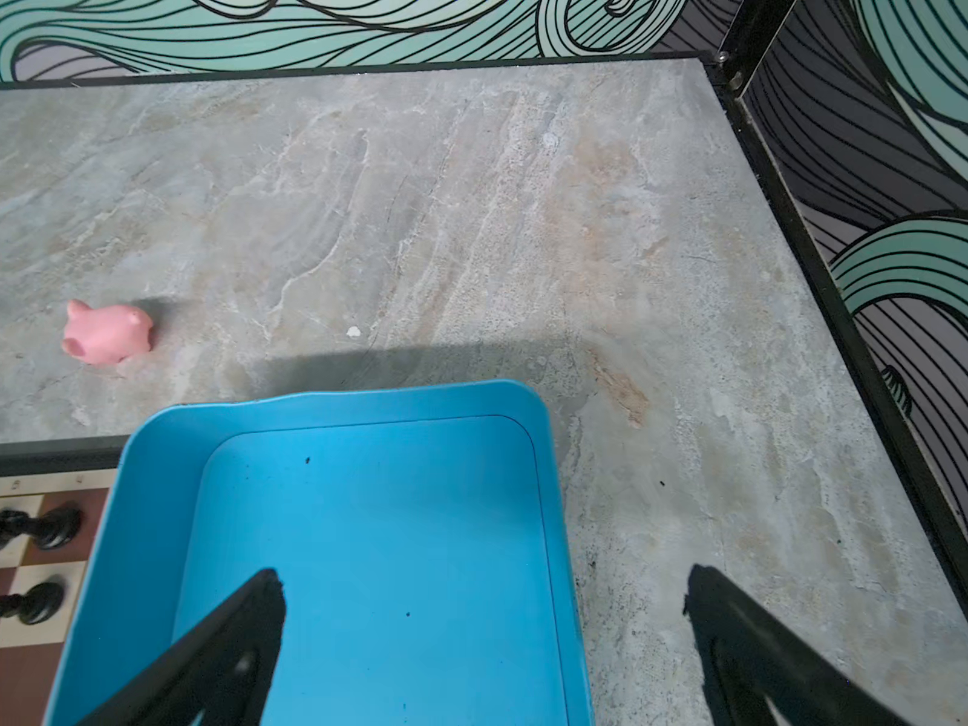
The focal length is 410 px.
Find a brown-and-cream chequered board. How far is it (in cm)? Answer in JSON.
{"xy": [13, 663], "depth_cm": 17.8}
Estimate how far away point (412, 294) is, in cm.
27.6
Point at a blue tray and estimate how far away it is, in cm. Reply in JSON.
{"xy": [391, 495], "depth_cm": 22.0}
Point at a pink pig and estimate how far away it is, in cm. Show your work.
Pixel: (105, 334)
Opposite edges: (104, 365), (110, 306)
Size in the image = sqrt((110 - 104)**2 + (365 - 306)**2) = 59 px
True size ~ 3.2 cm
Depth = focal length * true size / size in the image = 410 * 3.2 / 59 = 22.2 cm
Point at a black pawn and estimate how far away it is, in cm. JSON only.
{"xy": [40, 603], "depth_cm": 18.3}
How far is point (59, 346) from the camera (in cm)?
25.6
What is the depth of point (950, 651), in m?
0.196
